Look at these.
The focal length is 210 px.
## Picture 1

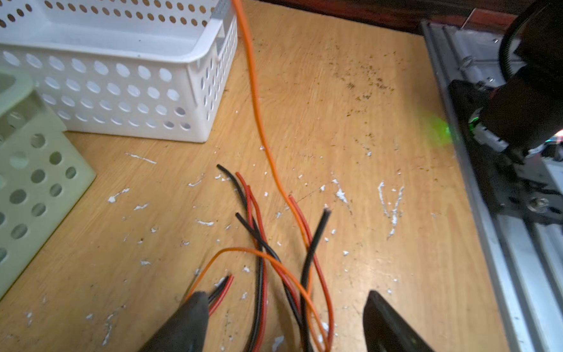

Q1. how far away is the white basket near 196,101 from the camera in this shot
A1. about 0.175 m

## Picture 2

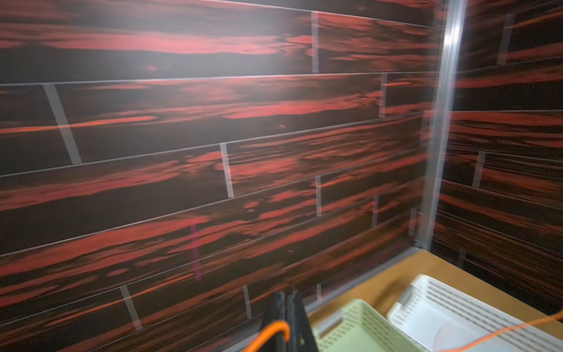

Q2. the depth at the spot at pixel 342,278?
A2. about 0.704 m

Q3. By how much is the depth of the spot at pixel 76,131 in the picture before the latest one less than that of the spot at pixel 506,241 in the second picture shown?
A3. 0.425 m

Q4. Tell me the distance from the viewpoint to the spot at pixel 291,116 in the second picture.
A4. about 0.484 m

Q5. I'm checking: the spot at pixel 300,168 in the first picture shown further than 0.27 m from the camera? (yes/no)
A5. no

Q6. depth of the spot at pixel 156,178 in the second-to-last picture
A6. about 0.189 m

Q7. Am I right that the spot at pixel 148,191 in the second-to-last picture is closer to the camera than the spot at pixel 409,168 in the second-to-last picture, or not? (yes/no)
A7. yes

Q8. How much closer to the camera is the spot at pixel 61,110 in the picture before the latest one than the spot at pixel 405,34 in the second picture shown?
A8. 0.401 m

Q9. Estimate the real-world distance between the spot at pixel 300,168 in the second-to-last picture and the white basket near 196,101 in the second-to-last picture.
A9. about 0.106 m

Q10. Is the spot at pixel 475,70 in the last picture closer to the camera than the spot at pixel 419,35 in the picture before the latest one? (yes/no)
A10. no

